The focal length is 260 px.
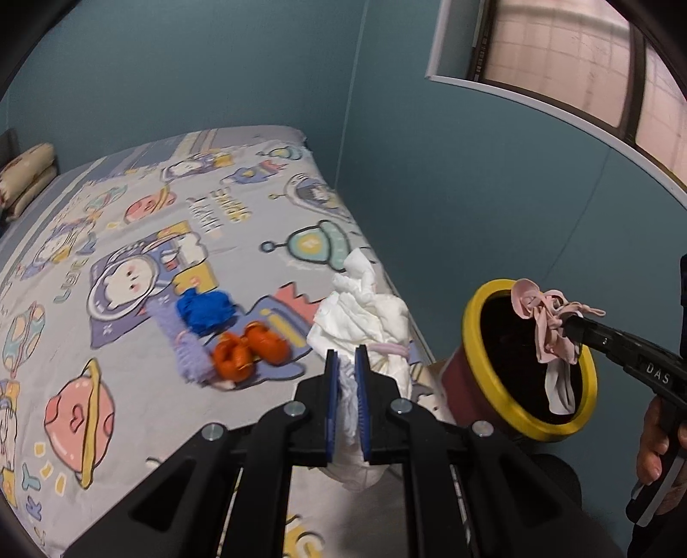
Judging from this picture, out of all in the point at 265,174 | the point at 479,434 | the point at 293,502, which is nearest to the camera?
the point at 479,434

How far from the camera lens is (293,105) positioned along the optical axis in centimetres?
127.4

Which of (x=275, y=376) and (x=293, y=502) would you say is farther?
(x=275, y=376)

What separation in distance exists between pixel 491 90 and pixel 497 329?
604 mm

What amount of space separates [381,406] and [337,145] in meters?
1.778

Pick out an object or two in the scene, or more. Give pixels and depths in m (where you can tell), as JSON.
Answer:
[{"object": "bed", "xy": [107, 378]}, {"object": "window", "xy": [580, 65]}, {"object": "teal wall", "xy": [451, 172], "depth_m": 0.697}, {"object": "crumpled white tissue wad", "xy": [365, 313], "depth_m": 0.145}]

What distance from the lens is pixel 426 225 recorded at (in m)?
0.871

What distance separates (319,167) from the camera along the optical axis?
1.632 metres

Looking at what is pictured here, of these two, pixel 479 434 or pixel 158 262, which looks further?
pixel 158 262

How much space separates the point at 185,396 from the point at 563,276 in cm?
67.9

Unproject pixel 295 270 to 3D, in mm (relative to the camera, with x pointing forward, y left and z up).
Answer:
(430, 80, 36)

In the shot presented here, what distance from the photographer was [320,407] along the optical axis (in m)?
0.082

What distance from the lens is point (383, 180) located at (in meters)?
1.121

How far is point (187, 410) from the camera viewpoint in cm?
24.3

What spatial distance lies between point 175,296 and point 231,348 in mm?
164

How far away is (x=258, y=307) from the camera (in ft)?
1.212

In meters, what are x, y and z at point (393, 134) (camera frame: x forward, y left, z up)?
(0.964, -0.213, 0.668)

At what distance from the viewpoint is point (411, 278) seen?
3.306 ft
